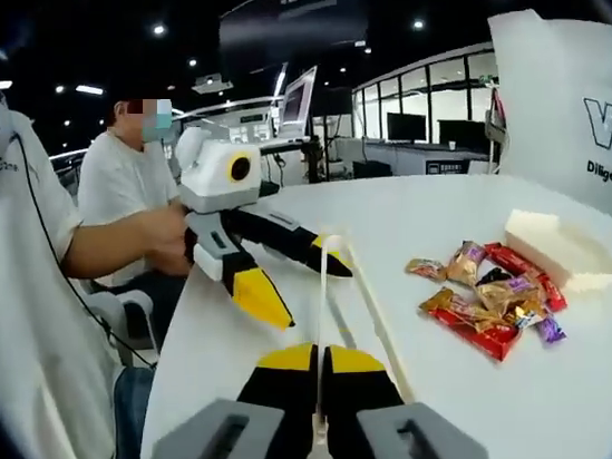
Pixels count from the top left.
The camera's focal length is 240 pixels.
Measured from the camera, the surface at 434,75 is 2.863 meters away.
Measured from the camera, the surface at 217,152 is 0.183 meters away.
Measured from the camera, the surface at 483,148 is 2.023 meters away.
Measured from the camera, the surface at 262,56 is 0.669 meters away.
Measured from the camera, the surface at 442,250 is 0.251 meters away.
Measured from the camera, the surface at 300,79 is 0.734 meters away.
